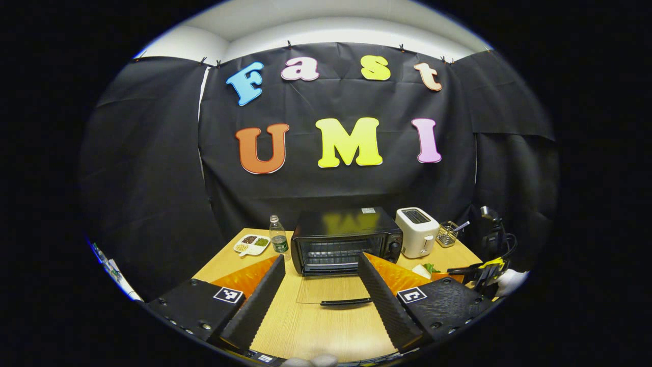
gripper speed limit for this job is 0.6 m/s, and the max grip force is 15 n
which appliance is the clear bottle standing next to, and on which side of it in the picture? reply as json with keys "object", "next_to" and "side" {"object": "clear bottle", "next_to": "black toaster oven", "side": "left"}
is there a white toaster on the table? yes, there is
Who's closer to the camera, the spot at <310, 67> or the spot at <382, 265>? the spot at <382, 265>
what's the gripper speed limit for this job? 0.6 m/s
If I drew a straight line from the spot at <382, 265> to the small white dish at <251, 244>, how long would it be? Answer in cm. about 68.1 cm
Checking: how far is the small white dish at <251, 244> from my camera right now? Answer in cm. about 63.7 cm
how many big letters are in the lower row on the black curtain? there are three letters in the lower row.
